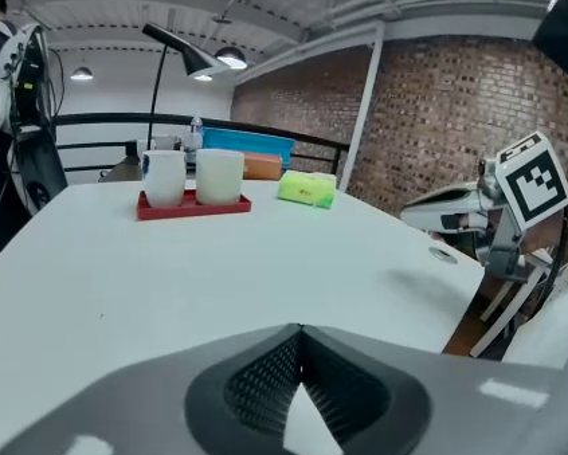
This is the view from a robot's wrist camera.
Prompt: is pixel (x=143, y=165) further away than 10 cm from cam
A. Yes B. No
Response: A. Yes

